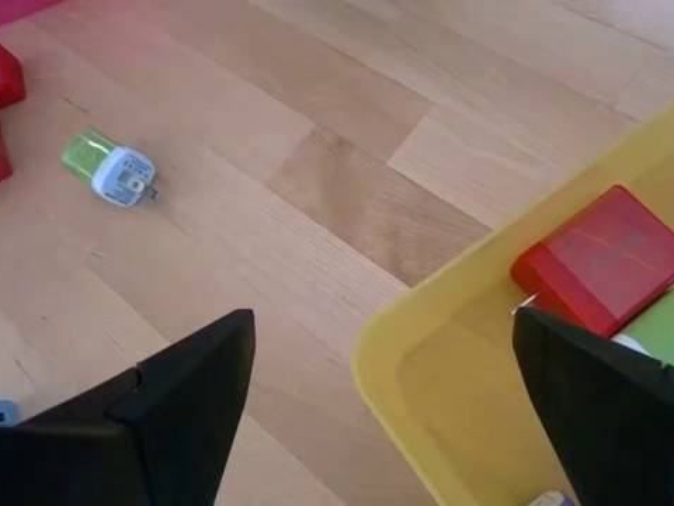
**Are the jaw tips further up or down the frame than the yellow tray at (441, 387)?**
Up.

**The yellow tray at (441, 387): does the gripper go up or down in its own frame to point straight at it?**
Down.

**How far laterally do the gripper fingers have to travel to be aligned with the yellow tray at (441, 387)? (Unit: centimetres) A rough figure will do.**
3 centimetres to the right.

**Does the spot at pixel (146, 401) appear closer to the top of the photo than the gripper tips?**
No.

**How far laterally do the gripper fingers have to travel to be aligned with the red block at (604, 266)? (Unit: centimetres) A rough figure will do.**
9 centimetres to the right.

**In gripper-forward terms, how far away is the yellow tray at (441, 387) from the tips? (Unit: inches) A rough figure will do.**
3 inches.

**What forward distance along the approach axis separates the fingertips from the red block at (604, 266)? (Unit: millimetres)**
73 millimetres.

